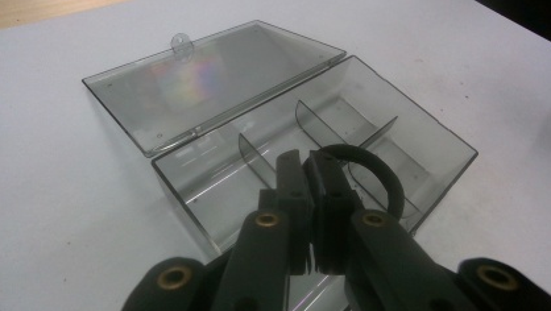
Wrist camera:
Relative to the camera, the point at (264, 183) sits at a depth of 21 cm.
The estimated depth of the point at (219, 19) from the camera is 30 cm.
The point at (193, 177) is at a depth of 20 cm.
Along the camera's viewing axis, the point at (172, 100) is 24 cm out.
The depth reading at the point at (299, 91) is 22 cm.
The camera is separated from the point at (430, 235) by 21 cm.
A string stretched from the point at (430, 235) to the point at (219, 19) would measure 28 cm.
